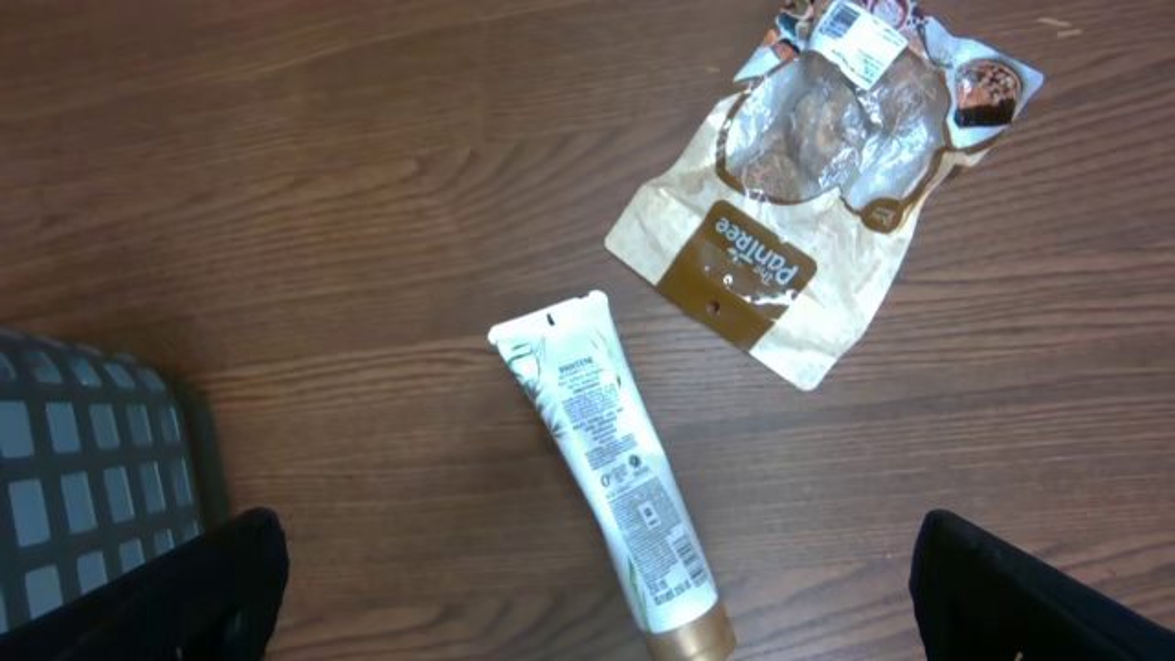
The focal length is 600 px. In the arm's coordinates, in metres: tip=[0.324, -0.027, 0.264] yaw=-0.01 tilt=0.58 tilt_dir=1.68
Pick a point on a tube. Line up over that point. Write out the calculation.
Tube: pixel (557, 346)
Going straight down, the gripper lands at: (623, 444)
Error right in the picture: about -0.039 m
Error up in the picture: about 0.057 m
Picture right, in the arm's axes = (cos(yaw), sin(yaw)) = (cos(-0.01), sin(-0.01)) = (1.000, -0.010)
Picture up, in the arm's axes = (-sin(yaw), cos(yaw)) = (0.010, 1.000)
Move = error right * picture right + error up * picture up = -0.039 * (1.000, -0.010) + 0.057 * (0.010, 1.000) = (-0.038, 0.057) m
New position = tip + move = (0.324, -0.027) + (-0.038, 0.057) = (0.286, 0.030) m
Distance to move = sqrt((-0.038)^2 + 0.057^2) = 0.069 m
Already lined up (within 0.02 m)? 0.069 >= 0.02, so no
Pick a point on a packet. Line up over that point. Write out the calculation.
Packet: pixel (764, 232)
Going straight down, the gripper lands at: (623, 444)
Error right in the picture: about 0.084 m
Error up in the picture: about 0.125 m
Picture right, in the arm's axes = (cos(yaw), sin(yaw)) = (cos(-0.01), sin(-0.01)) = (1.000, -0.010)
Picture up, in the arm's axes = (-sin(yaw), cos(yaw)) = (0.010, 1.000)
Move = error right * picture right + error up * picture up = 0.084 * (1.000, -0.010) + 0.125 * (0.010, 1.000) = (0.085, 0.124) m
New position = tip + move = (0.324, -0.027) + (0.085, 0.124) = (0.409, 0.097) m
Distance to move = sqrt(0.085^2 + 0.124^2) = 0.150 m
Already lined up (within 0.02 m)? 0.150 >= 0.02, so no
